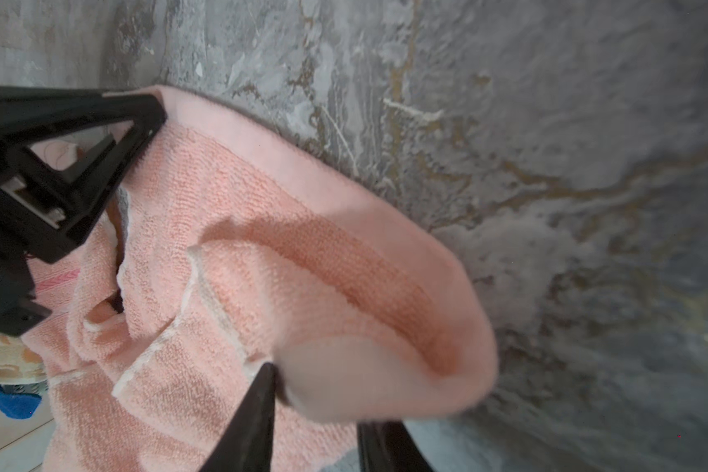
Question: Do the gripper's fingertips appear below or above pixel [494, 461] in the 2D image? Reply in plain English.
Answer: In the 2D image, the gripper's fingertips are above pixel [494, 461].

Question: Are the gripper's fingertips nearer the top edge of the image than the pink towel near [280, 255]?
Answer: No.

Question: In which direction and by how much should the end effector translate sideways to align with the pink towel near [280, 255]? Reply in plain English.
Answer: The horizontal offset in the image from the tool tip to the pink towel near [280, 255] is 12 millimeters left.

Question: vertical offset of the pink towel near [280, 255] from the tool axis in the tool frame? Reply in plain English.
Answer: For the arm to point straight at the pink towel near [280, 255], its up/down shift in the tool frame is 27 millimeters up.

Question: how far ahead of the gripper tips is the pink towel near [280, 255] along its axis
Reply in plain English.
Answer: The gripper's remaining advance to be level with the pink towel near [280, 255] is 29 millimeters.

